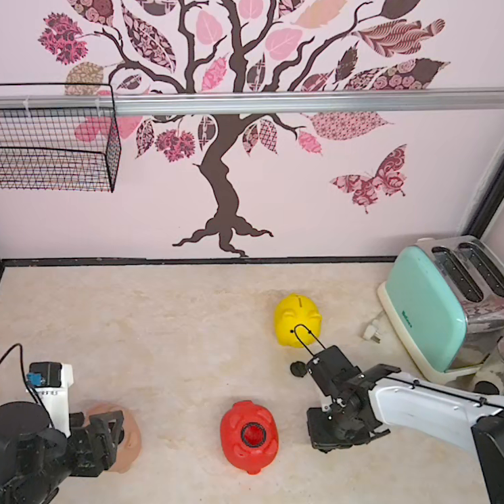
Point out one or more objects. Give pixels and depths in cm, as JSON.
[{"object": "mint green toaster", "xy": [452, 304], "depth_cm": 91.6}, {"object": "yellow piggy bank", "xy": [298, 319], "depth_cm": 101.7}]
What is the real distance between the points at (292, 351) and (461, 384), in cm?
34.5
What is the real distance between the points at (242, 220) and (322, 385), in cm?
54.7
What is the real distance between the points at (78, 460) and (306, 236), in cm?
84.5
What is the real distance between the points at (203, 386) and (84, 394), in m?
0.24
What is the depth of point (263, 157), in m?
1.07
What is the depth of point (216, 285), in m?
1.19
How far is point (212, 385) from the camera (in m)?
1.02
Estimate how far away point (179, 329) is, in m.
1.10
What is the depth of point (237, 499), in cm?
86.7
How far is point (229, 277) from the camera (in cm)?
122.5
